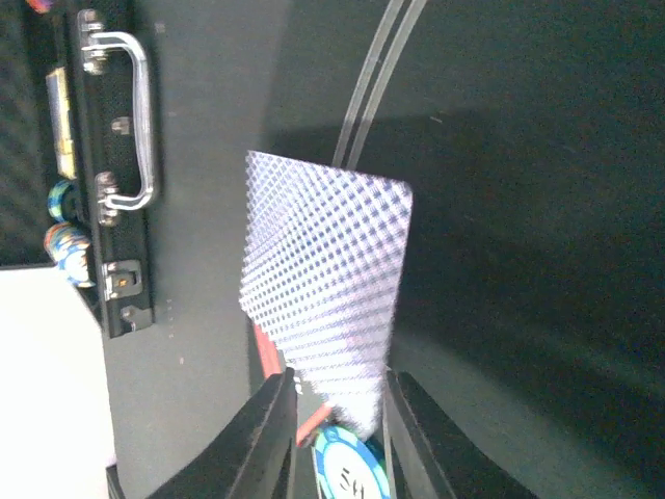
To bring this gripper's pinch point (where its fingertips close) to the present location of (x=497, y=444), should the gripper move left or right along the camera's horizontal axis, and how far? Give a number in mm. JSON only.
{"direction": "right", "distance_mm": 38}

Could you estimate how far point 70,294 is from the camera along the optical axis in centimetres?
52.3

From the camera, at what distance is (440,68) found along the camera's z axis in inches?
3.73

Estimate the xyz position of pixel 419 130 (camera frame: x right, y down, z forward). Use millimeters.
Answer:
(23, -30, 102)

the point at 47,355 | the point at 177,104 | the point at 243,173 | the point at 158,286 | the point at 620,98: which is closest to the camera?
the point at 620,98

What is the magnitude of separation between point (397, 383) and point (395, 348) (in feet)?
0.116

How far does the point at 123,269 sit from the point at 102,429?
0.442 m

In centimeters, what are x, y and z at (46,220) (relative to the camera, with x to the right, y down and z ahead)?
(-30.6, -3.3, 43.7)

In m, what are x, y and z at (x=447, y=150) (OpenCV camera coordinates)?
(0.028, -0.024, 0.096)

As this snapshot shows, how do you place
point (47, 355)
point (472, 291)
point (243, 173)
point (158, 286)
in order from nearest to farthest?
point (472, 291), point (243, 173), point (158, 286), point (47, 355)

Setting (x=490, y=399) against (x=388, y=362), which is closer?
(x=490, y=399)

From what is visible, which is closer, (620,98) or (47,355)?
(620,98)

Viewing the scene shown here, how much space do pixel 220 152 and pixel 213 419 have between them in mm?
157

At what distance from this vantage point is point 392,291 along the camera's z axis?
4.46 inches

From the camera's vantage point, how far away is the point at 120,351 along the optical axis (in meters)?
0.423

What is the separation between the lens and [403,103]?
4.10 inches

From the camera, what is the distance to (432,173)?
3.96 inches

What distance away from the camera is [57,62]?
0.373m

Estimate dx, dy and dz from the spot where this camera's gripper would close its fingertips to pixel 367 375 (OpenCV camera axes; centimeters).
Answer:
(0.9, 0.4, 2.7)

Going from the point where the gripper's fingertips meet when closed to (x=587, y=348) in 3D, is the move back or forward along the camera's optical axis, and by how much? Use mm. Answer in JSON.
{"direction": "back", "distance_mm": 17}

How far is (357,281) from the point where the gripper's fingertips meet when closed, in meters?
0.035

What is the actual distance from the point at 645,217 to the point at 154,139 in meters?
0.247

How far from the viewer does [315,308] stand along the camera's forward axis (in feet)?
0.441

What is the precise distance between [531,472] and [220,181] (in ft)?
0.533

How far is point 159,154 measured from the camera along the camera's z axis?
9.88 inches

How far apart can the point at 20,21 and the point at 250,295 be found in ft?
1.365

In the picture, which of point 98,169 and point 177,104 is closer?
point 177,104
